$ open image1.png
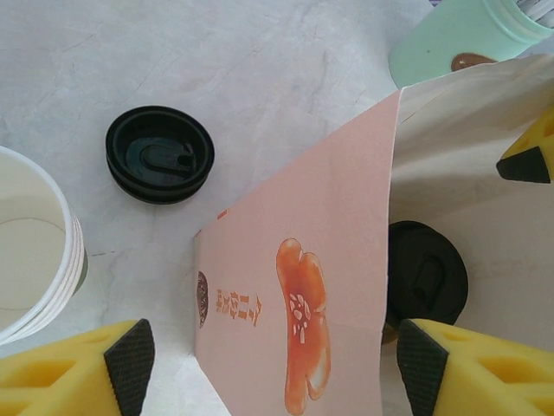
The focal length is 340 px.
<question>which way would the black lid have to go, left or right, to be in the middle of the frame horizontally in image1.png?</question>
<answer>right</answer>
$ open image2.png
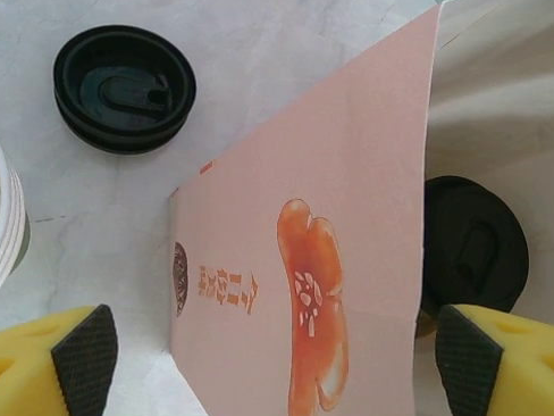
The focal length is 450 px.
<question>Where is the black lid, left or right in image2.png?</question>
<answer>left</answer>
